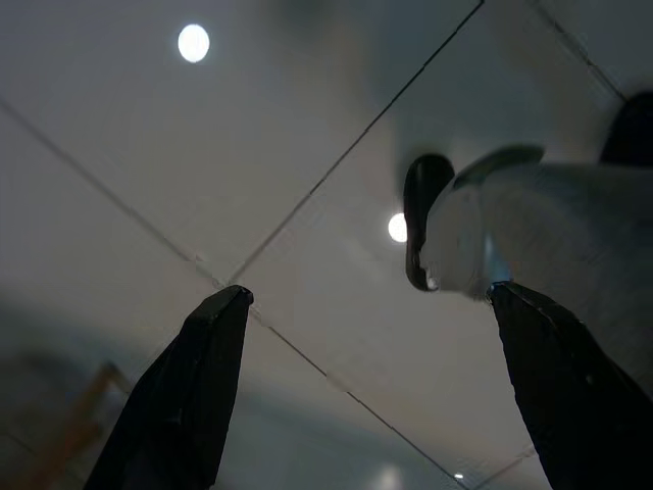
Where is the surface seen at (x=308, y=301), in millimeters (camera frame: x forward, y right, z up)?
(669, -36, -93)

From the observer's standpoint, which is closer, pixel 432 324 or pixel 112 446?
pixel 112 446

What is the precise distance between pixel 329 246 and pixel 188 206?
0.226 meters

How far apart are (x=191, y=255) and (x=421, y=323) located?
1.268ft

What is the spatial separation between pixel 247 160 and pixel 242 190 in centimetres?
4.5

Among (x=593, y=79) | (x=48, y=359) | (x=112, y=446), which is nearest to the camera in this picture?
(x=112, y=446)

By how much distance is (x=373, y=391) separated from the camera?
0.713m

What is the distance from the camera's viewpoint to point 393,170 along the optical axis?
1.950ft

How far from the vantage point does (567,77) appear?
534mm

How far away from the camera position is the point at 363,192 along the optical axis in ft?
1.993

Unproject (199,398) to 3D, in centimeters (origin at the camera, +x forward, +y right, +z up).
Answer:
(7.3, -2.3, -2.7)

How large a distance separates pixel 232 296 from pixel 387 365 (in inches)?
25.26

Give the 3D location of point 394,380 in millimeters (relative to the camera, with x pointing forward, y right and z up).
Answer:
(703, 108, -232)

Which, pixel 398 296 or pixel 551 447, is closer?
pixel 551 447

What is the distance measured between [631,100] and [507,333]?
1.947ft

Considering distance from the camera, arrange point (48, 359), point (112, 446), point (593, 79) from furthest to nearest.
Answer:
point (48, 359)
point (593, 79)
point (112, 446)

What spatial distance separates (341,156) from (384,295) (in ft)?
0.744

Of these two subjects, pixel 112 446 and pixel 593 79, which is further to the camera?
pixel 593 79

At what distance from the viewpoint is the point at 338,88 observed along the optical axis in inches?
22.34

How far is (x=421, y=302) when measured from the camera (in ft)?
2.146

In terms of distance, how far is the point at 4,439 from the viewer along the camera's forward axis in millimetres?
865

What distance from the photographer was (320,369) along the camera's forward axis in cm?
71.2

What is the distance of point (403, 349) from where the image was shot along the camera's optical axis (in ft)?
2.249
